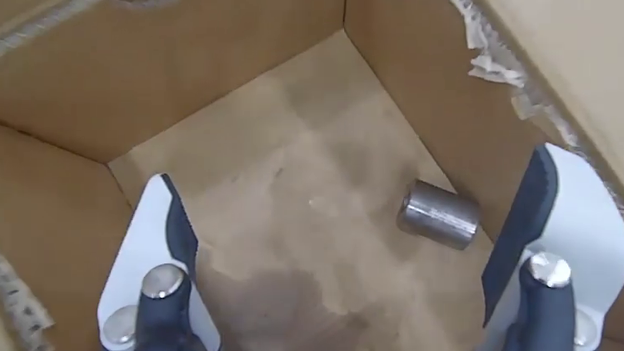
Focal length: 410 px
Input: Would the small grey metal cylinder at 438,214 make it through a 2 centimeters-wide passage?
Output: No.
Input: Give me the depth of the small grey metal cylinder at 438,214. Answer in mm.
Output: 285 millimeters.
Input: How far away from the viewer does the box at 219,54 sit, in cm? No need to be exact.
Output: 27 centimeters.
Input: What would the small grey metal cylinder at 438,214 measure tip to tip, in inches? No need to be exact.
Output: 2 inches.
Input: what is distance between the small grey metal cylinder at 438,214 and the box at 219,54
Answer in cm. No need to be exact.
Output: 19 centimeters.
